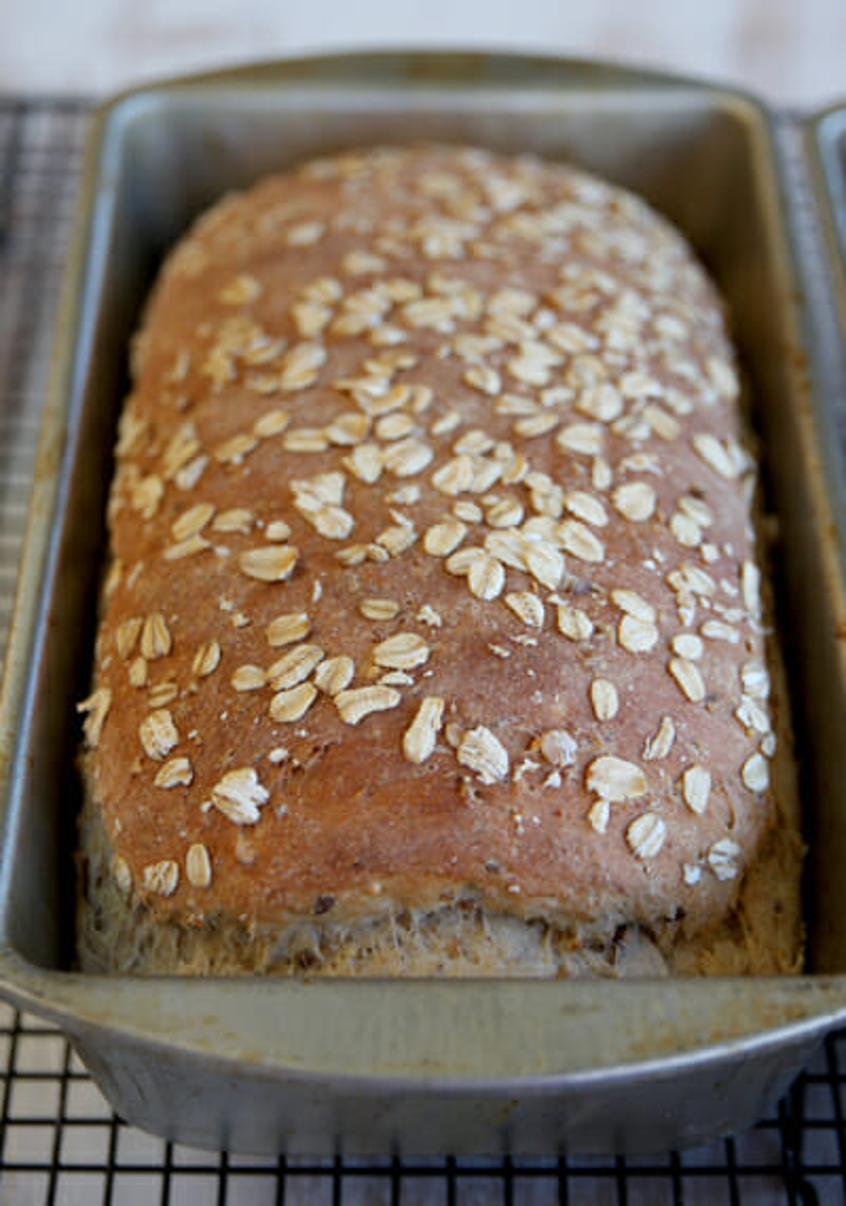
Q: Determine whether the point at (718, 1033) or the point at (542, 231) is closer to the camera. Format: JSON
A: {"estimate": "point at (718, 1033)"}
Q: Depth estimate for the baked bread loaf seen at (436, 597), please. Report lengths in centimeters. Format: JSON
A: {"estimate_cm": 35.3}
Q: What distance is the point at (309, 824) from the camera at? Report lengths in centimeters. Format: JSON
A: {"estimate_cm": 33.3}
